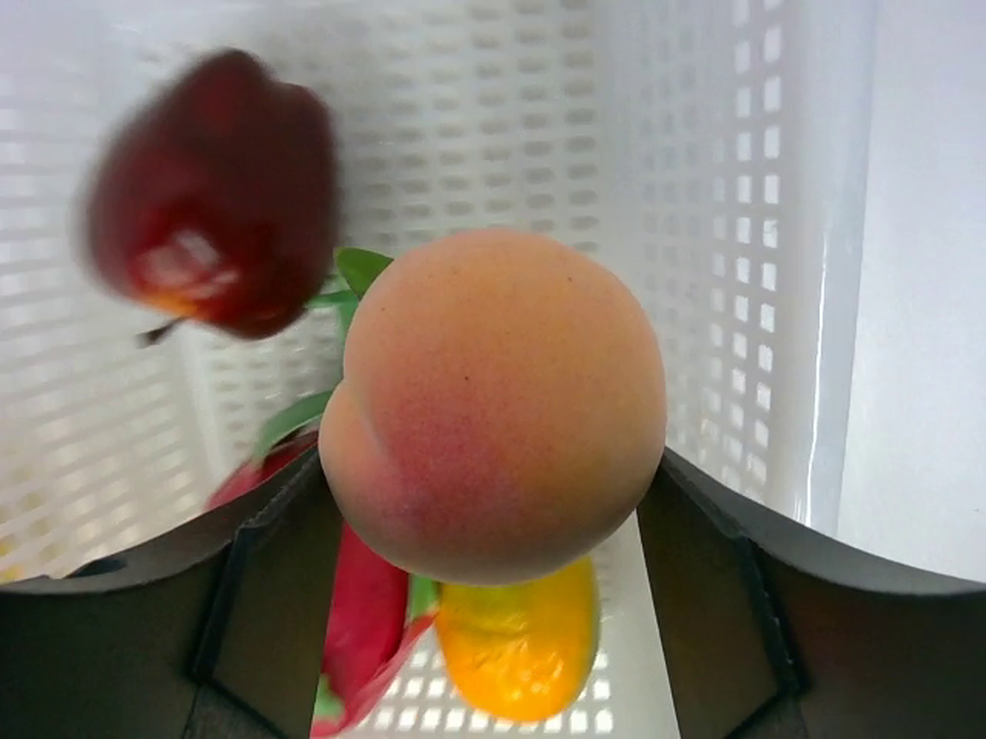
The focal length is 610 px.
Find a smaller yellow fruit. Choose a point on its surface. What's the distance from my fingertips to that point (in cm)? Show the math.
Where the fingertips would meet: at (492, 454), depth ≈ 14.9 cm
Smaller yellow fruit: at (518, 642), depth ≈ 21.1 cm
Forward = object depth − fingertip depth = 21.1 − 14.9 = 6.2 cm
Right of the fingertips ≈ 0.9 cm
Down from the fingertips ≈ 7.5 cm
Straight-line distance = √(forward² + right² + down²) = √(6.2² + 0.9² + 7.5²) = 9.8 cm
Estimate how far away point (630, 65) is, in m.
0.207
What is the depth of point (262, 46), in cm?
22.3
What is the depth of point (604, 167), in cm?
22.3
